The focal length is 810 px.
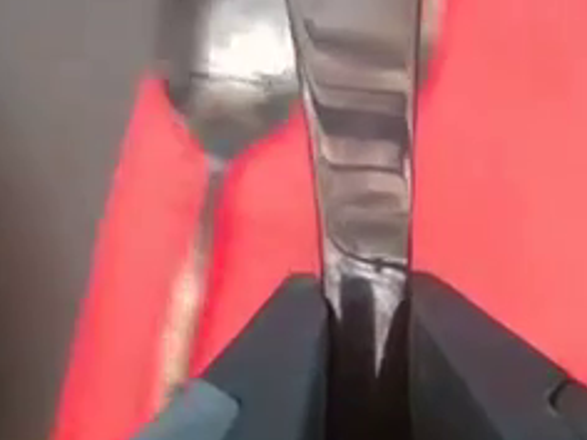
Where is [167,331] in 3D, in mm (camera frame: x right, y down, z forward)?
(-26, 23, 170)

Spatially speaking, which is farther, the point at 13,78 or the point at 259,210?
the point at 13,78

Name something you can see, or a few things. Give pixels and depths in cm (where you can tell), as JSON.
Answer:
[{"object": "spoon", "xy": [217, 26]}, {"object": "red rectangular napkin", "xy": [538, 90], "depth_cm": 17.0}, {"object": "shiny metal knife", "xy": [342, 16], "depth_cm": 10.9}]

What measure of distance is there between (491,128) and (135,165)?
0.078 m

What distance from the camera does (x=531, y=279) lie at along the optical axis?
16.1cm

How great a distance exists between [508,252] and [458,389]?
9.1 centimetres

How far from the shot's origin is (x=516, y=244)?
0.163 metres

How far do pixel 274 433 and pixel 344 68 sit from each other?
0.058 metres

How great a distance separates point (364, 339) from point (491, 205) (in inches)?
3.01

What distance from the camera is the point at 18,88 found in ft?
0.638

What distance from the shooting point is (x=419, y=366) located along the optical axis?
0.090 meters

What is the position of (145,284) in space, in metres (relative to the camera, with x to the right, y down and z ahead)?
(-0.032, 0.014, 0.173)

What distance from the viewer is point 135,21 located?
0.641 ft

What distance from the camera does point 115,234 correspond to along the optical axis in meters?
0.177

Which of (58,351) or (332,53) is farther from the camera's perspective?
(58,351)

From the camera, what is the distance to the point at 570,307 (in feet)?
0.523

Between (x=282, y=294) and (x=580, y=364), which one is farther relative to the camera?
(x=580, y=364)

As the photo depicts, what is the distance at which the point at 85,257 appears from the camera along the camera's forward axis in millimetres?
182
